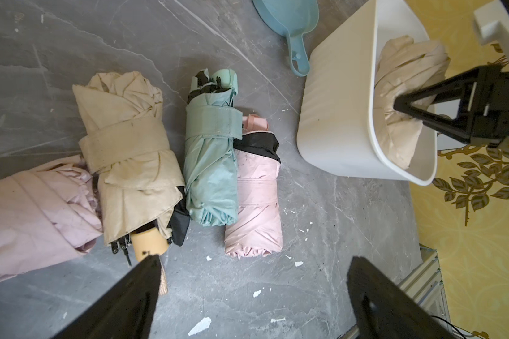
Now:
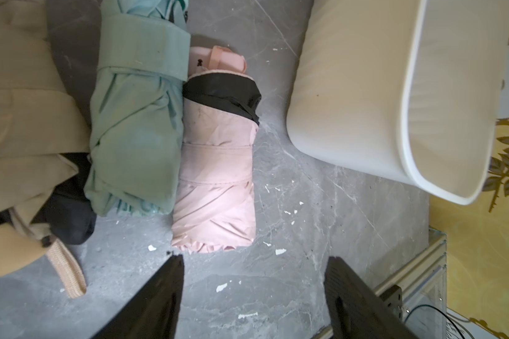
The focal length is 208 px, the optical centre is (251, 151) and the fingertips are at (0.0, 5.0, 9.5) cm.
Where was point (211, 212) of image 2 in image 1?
[255, 224]
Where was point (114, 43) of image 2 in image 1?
[204, 121]
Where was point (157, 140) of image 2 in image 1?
[229, 175]
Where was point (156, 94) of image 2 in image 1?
[227, 149]
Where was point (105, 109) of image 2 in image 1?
[200, 159]
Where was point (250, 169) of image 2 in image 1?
[276, 195]
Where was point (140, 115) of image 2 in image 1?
[220, 161]
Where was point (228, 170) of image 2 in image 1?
[265, 194]
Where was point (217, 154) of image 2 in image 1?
[258, 184]
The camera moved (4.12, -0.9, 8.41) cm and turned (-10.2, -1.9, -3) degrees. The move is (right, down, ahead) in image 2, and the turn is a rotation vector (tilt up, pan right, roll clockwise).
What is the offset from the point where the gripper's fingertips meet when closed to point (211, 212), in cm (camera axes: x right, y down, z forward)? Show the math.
Match in image 1: (255, 224)
Lens distortion: small
Without the rotation = (255, 224) rotated by (10.2, 1.9, 3) degrees = (259, 185)
Parallax in x = 259 - 211 = 48 px
Pixels from centre = 259 - 251 = 8 px
Depth = (focal length * move right - pixels from centre * move ahead) / parallax = (208 * 4.12 - 8 * 8.41) / 48 = (856.96 - 67.28) / 48 = 789.68 / 48 = 16.5 cm
Right of the camera ≈ -3.2 cm
Down from the camera ≈ 4.6 cm
From the fingertips = (right, down, depth) - fingertips = (-3.2, 4.6, 16.5) - (0.0, 5.0, 9.5) = (-3.2, -0.4, 7.0) cm
Would closing now pinch that exact spot? no
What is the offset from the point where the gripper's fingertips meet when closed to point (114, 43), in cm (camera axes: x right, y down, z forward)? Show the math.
Match in image 1: (204, 121)
Lens distortion: small
Without the rotation = (204, 121) rotated by (10.2, 1.9, 3) degrees = (212, 80)
Parallax in x = 212 - 114 = 98 px
Pixels from centre = 212 - 251 = -39 px
Depth = (focal length * move right - pixels from centre * move ahead) / parallax = (208 * 4.12 - (-39) * 8.41) / 98 = (856.96 - (-327.99)) / 98 = 1184.95 / 98 = 12.1 cm
Right of the camera ≈ -8.0 cm
Down from the camera ≈ -5.9 cm
From the fingertips = (right, down, depth) - fingertips = (-8.0, -5.9, 12.1) - (0.0, 5.0, 9.5) = (-8.0, -10.9, 2.6) cm
Would closing now pinch that exact spot? no
